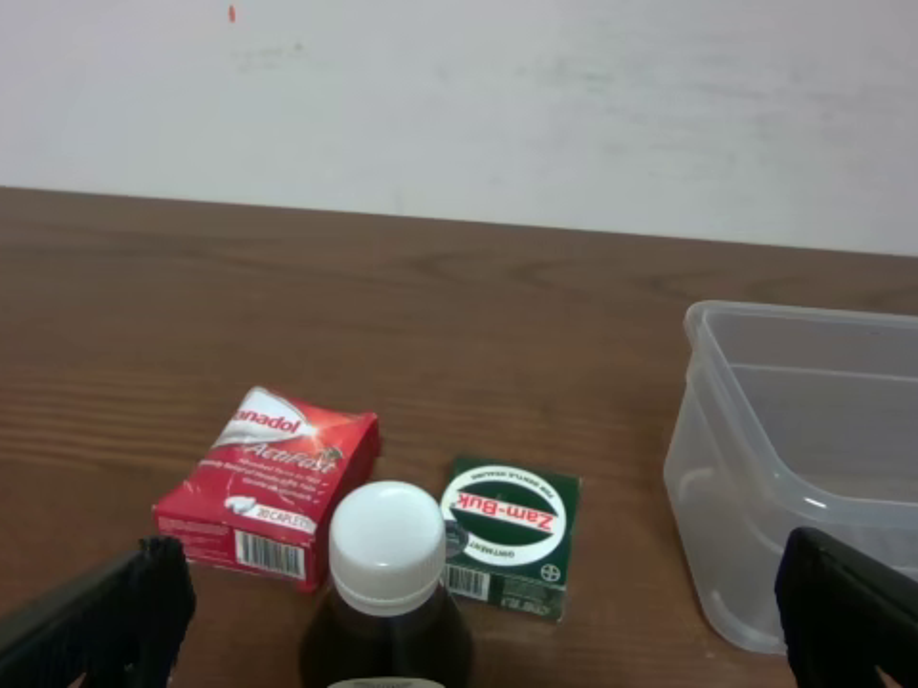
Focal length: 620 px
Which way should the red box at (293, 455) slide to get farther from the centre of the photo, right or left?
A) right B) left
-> B
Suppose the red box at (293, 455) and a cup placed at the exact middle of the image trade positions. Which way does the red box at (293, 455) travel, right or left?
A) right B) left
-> A
